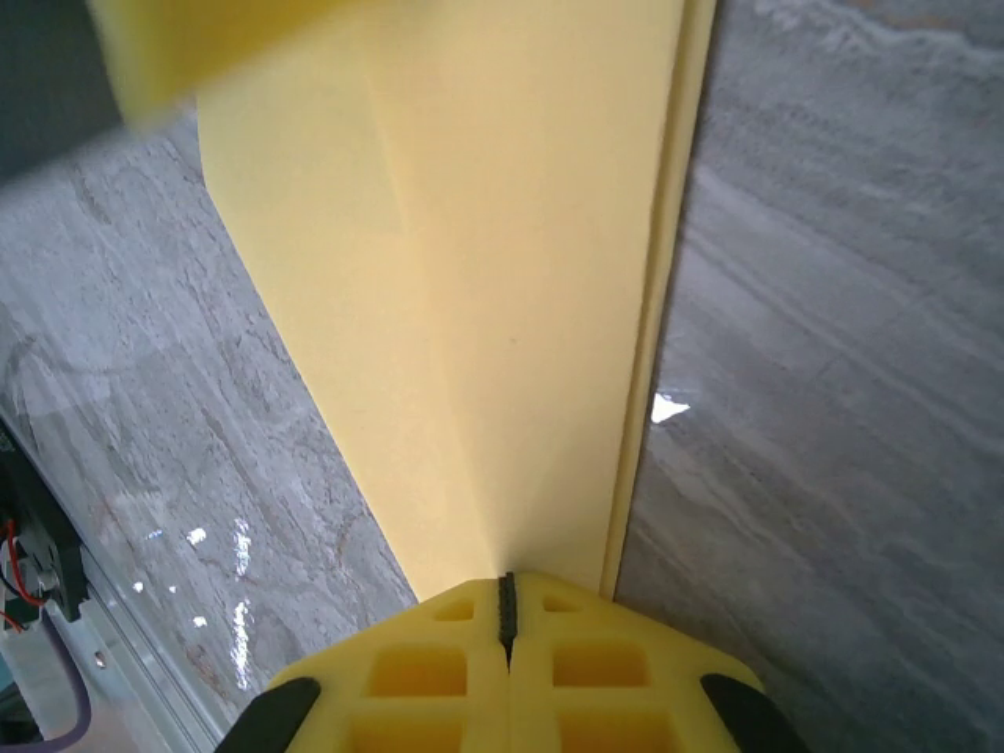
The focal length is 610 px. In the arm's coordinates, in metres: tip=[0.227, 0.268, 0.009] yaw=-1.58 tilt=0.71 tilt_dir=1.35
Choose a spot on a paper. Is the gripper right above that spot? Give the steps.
Paper: pixel (518, 283)
Spot straight below the gripper: (520, 601)
Error right in the picture ≈ 0.002 m
Error up in the picture ≈ 0.050 m
Picture right, in the arm's axes = (cos(yaw), sin(yaw)) = (cos(-1.58), sin(-1.58)) = (-0.009, -1.000)
Picture up, in the arm's axes = (-sin(yaw), cos(yaw)) = (1.000, -0.009)
Move = error right × picture right + error up × picture up = 0.002 × (-0.009, -1.000) + 0.050 × (1.000, -0.009) = (0.050, -0.002) m
Goal = tip + move = (0.227, 0.268) + (0.050, -0.002) = (0.277, 0.266) m
Length of the move = √(0.050² + (-0.002)²) = 0.050 m
Lined up (within 0.02 m)? 0.050 ≥ 0.02, so no
